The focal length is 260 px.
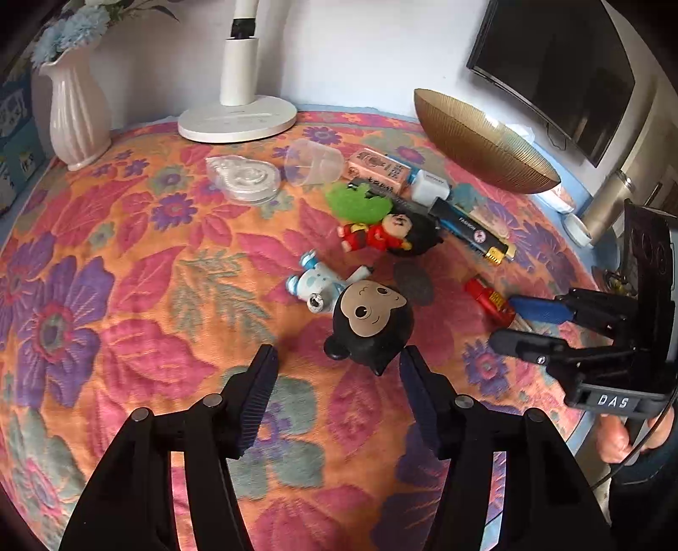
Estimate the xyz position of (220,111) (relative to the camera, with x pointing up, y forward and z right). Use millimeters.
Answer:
(221, 257, -149)

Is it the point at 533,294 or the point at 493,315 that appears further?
the point at 533,294

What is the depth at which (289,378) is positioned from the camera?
12.0 centimetres

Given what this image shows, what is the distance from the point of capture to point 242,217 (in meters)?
0.17

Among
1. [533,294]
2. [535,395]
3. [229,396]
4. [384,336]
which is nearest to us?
[229,396]

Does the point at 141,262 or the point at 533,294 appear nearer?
the point at 141,262

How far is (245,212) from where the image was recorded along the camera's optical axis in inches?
7.04

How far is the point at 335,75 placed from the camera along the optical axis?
34.6 cm

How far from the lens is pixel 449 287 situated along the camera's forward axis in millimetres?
177

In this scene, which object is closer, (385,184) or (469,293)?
(469,293)

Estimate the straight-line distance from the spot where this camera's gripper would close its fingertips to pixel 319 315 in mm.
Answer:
23

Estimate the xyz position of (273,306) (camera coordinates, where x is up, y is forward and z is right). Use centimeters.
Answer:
(-1.3, 14.1, -3.5)

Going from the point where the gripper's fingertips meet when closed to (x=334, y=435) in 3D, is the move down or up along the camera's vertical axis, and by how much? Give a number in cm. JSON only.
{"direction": "down", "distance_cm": 3.7}

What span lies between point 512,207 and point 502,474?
1.071 ft

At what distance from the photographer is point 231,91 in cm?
25.6

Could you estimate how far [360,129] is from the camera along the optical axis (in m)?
0.32

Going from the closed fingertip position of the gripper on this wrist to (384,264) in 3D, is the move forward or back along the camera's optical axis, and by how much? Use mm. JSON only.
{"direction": "forward", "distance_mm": 46}

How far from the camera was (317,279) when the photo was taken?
0.14 metres

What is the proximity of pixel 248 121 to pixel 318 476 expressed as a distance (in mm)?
330

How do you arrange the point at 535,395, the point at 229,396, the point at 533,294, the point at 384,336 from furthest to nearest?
the point at 533,294 > the point at 535,395 > the point at 384,336 > the point at 229,396

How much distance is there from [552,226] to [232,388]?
0.45 meters

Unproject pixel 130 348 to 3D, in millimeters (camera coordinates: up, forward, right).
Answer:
(-35, 105, -112)

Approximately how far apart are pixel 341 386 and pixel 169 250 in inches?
5.38

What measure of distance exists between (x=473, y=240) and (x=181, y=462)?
10.07 inches

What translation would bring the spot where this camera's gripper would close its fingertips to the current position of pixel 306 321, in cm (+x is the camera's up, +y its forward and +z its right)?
(1.4, 0.9, -1.6)

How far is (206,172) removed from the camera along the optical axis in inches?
7.85

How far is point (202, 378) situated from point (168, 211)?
0.437ft
